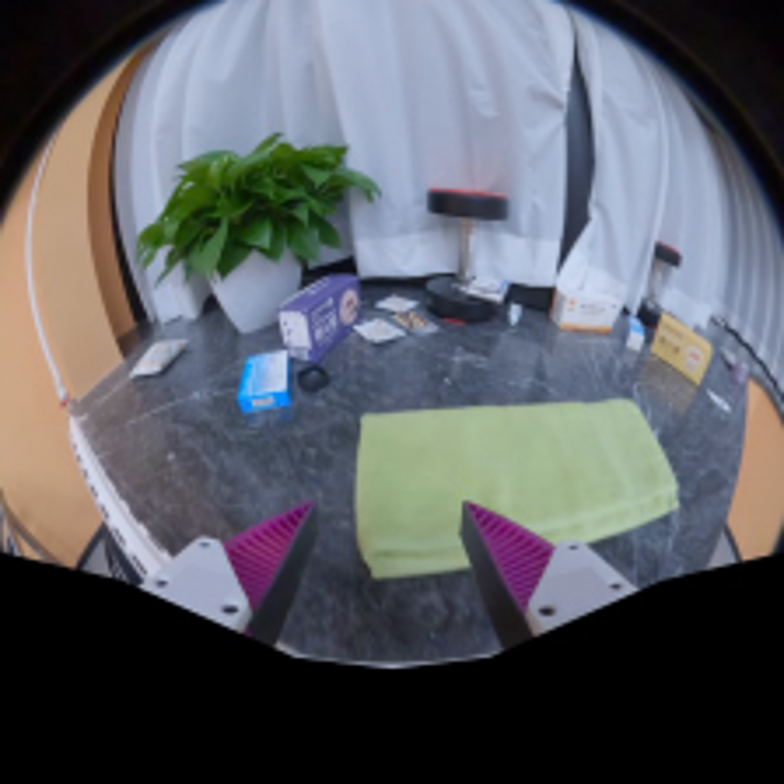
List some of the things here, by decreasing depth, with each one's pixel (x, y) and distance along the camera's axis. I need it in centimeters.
white packet: [397, 306], 65.3 cm
black round object: [446, 299], 58.1 cm
white orange box: [572, 309], 56.6 cm
white packet: [376, 330], 56.3 cm
white packet: [159, 355], 50.5 cm
purple box: [327, 309], 48.6 cm
black round object: [442, 201], 46.8 cm
black round object: [313, 376], 45.5 cm
blue box: [264, 383], 41.0 cm
potted green plant: [250, 225], 40.2 cm
green towel: [596, 470], 27.3 cm

